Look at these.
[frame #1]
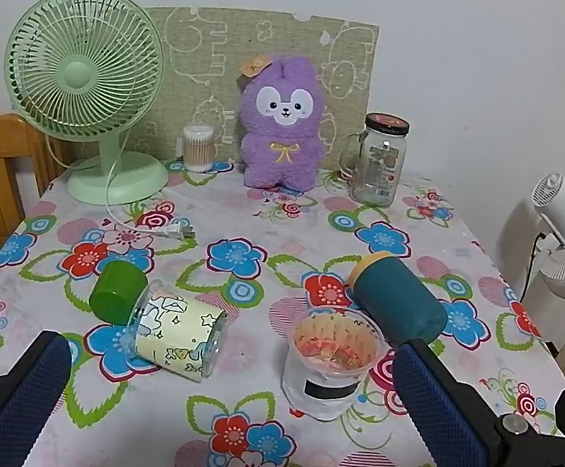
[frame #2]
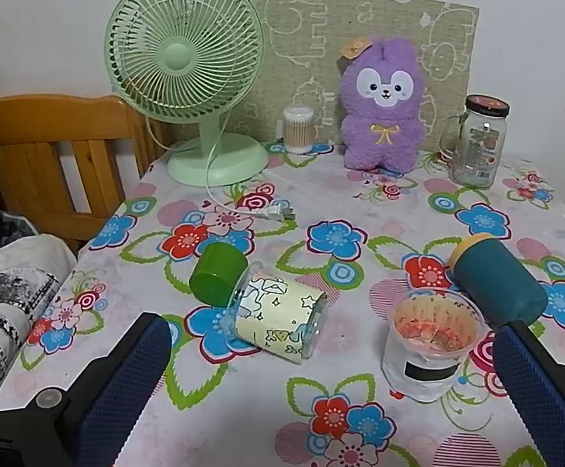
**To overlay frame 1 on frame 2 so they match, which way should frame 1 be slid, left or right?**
right

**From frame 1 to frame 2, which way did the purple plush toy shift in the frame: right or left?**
right

